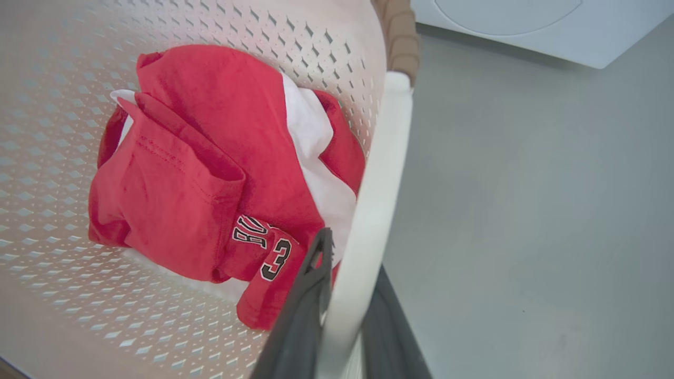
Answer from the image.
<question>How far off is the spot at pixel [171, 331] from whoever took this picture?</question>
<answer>I'd estimate 17.4 cm.</answer>
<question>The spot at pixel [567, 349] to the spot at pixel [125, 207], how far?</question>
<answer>Around 33.9 cm.</answer>
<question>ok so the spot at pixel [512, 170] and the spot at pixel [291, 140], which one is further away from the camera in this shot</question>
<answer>The spot at pixel [512, 170] is the more distant one.</answer>
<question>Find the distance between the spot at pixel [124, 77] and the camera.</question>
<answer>Approximately 21.5 cm.</answer>
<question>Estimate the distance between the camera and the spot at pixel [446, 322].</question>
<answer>Around 20.6 cm.</answer>
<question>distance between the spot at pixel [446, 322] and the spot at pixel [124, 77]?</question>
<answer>~33.9 cm</answer>
